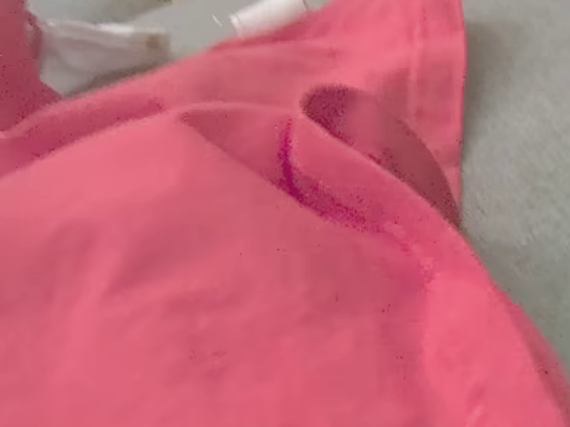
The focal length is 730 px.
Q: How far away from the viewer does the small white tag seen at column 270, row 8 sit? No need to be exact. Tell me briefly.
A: The camera is 28cm from the small white tag seen at column 270, row 8.
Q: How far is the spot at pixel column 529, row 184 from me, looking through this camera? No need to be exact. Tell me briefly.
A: Depth: 20cm.
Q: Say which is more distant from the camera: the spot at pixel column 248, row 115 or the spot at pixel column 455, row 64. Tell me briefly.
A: The farther one is the spot at pixel column 455, row 64.
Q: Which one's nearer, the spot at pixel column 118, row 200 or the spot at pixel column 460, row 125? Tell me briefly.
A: That would be the spot at pixel column 118, row 200.
